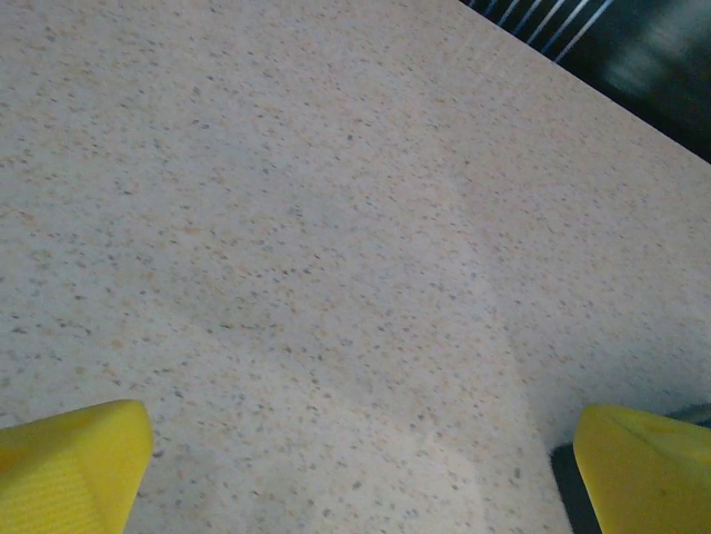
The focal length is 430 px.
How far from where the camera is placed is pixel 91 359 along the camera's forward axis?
0.633 feet

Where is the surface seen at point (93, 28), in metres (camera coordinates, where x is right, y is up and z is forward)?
(-0.165, 0.150, 0.269)

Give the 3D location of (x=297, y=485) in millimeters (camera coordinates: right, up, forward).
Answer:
(-27, -102, 200)

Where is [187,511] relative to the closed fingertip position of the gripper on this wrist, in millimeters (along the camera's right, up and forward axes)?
(-73, -69, 88)

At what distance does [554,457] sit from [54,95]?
0.354 m

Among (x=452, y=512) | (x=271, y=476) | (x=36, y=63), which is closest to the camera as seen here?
(x=271, y=476)

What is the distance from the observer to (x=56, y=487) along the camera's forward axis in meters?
0.067

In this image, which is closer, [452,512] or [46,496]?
[46,496]

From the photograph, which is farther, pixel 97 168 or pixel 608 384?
pixel 608 384

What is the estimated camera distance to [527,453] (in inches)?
9.70

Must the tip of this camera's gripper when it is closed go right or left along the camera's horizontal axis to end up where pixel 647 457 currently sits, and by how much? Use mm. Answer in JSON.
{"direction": "right", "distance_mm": 47}

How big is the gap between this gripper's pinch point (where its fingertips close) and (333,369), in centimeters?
13.8

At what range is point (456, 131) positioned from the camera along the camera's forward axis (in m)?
0.346

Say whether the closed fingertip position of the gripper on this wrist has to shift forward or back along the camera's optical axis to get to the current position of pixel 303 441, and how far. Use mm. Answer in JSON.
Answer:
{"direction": "forward", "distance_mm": 116}

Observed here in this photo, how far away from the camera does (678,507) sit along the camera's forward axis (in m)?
0.065

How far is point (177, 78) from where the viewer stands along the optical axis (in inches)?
10.80

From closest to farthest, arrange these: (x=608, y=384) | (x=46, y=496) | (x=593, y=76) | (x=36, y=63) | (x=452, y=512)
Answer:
(x=46, y=496), (x=452, y=512), (x=36, y=63), (x=608, y=384), (x=593, y=76)

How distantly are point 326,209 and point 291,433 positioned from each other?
13.2 centimetres

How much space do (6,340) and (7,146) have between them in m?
0.104

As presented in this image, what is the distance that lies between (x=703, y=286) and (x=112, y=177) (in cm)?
46.2

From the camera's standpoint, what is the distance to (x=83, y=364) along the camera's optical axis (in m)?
0.191

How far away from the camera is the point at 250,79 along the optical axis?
295 mm

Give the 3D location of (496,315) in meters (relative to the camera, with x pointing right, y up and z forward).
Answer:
(0.091, -0.032, 0.281)

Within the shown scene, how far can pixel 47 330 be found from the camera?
0.192 meters

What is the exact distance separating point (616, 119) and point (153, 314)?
470 millimetres

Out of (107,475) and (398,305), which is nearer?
(107,475)

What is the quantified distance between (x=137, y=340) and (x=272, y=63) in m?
0.214
